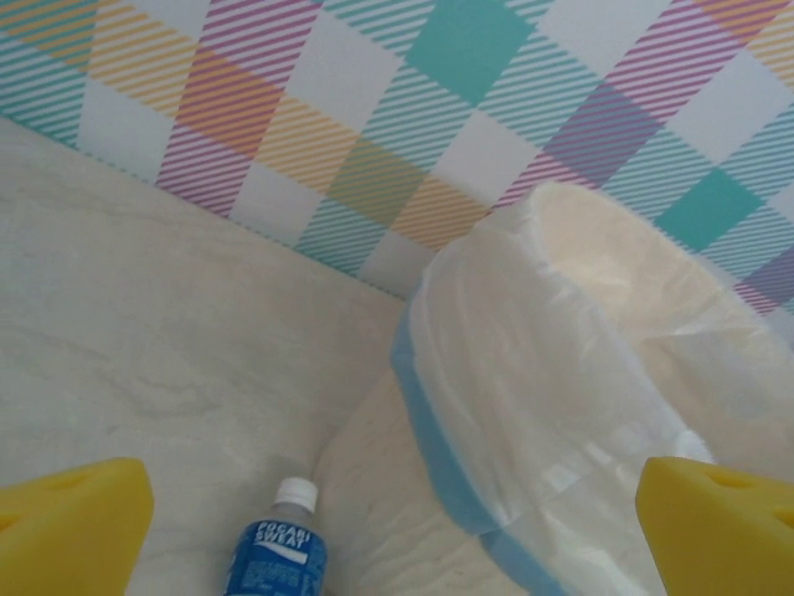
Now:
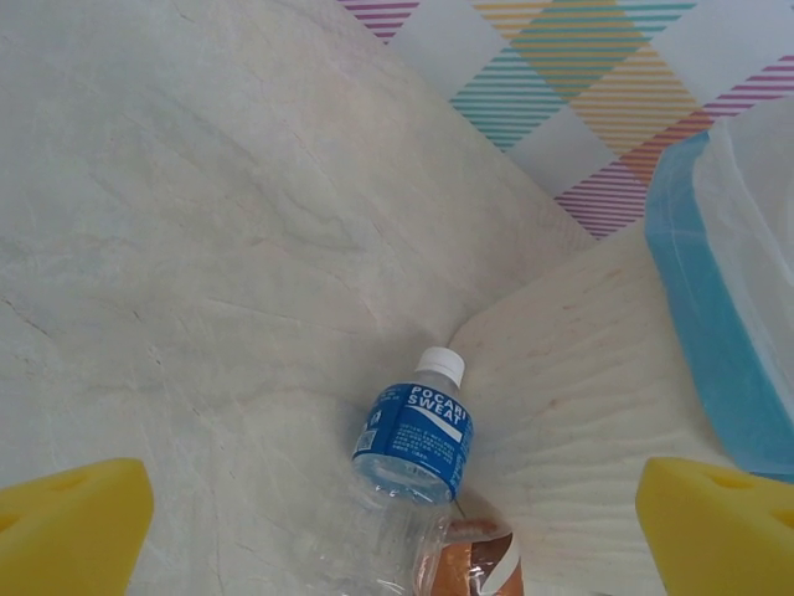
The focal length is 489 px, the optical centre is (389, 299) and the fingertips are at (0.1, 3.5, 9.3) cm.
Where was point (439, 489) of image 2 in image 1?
out of view
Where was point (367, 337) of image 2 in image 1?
[233, 483]
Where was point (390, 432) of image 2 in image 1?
[241, 572]
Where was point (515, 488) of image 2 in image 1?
[369, 589]
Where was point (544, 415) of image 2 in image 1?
[367, 520]
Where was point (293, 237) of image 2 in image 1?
[149, 415]
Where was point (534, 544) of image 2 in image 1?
out of view
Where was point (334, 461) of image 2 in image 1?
out of view
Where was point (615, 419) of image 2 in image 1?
[404, 512]
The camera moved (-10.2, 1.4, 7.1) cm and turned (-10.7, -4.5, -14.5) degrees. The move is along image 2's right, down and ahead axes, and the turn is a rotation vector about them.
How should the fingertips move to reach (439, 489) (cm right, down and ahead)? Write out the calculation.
Match in image 1: out of view, so can't triangulate
Estimated depth ≈ 26.5 cm
Right of the camera = (x − centre x) × depth / focal length = (439 − 389) × 26.5 / 489 = 2.7 cm
Down from the camera = (y − centre y) × depth / focal length = (489 − 299) × 26.5 / 489 = 10.3 cm
Offset = (right, down, depth) − fingertips = (2.7, 10.3, 26.5) − (0.1, 3.5, 9.3) = (2.6, 6.8, 17.2) cm
Between the fingers? no
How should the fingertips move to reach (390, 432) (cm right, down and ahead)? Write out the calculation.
Match in image 1: (241, 572)
Lens distortion: small
With the camera's turn undone = (241, 572) rotated by (10.7, 4.5, 14.5) degrees = (244, 423)
Shift in x = 244 − 390 = -146 px
Pixels from centre = 244 − 389 = -145 px
Depth = (focal length × move right − pixels from centre × move ahead) / shift = (489 × (-10.2) − (-145) × 7.1) / (-146) = (-4987.8 − (-1029.5)) / (-146) = -3958.3 / (-146) = 27.1 cm
Right of the camera = (x − centre x) × depth / focal length = (390 − 389) × 27.1 / 489 = 0.1 cm
Down from the camera = (y − centre y) × depth / focal length = (432 − 299) × 27.1 / 489 = 7.4 cm
Offset = (right, down, depth) − fingertips = (0.1, 7.4, 27.1) − (0.1, 3.5, 9.3) = (0.0, 3.9, 17.8) cm
Between the fingers? no
